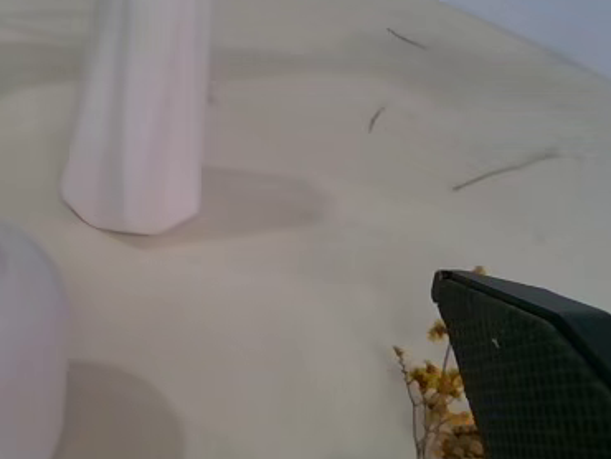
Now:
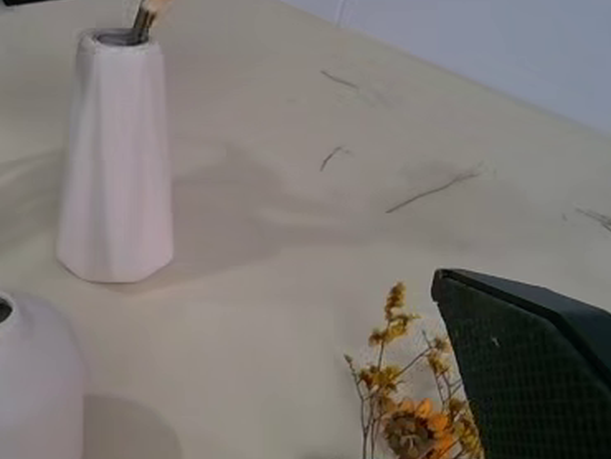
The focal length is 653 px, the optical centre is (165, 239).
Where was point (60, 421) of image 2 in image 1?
[31, 394]
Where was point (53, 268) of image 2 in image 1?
[58, 208]
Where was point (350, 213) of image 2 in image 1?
[411, 185]
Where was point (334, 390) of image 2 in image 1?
[379, 389]
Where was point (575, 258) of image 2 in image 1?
out of view
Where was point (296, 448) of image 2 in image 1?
[327, 455]
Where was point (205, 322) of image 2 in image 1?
[230, 290]
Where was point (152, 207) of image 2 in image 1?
[182, 145]
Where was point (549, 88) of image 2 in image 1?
out of view
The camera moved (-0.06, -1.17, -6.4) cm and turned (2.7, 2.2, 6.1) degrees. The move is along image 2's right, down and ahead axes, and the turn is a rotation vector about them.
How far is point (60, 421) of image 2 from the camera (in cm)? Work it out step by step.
In image 1: (31, 394)
Lens distortion: small
Corrected for the turn = (31, 394) rotated by (-2.7, -2.2, -6.1) degrees = (22, 443)
Parallax in x = 22 - 60 = -38 px
Pixels from centre = 22 - 165 = -143 px
Depth = (focal length × move right - pixels from centre × move ahead) / parallax = (653 × (-0.06) - (-143) × (-6.4)) / (-38) = (-39.18 - 915.2) / (-38) = -954.38 / (-38) = 25.1 cm
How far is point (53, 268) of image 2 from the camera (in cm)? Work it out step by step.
In image 1: (58, 208)
Lens distortion: small
Corrected for the turn = (58, 208) rotated by (-2.7, -2.2, -6.1) degrees = (31, 252)
Parallax in x = 31 - 53 = -22 px
Pixels from centre = 31 - 165 = -134 px
Depth = (focal length × move right - pixels from centre × move ahead) / parallax = (653 × (-0.06) - (-134) × (-6.4)) / (-22) = (-39.18 - 857.6) / (-22) = -896.78 / (-22) = 40.8 cm
